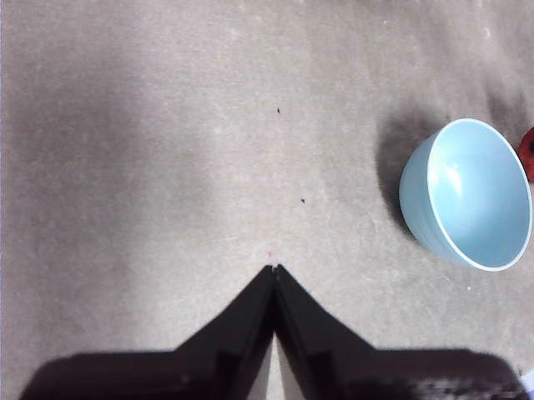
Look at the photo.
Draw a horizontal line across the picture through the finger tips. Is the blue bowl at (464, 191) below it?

no

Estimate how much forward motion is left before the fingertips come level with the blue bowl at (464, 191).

~8.9 in

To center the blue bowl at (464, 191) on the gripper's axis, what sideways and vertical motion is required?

6.9 in right, then 1.7 in down

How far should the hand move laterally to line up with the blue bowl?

6.9 in right

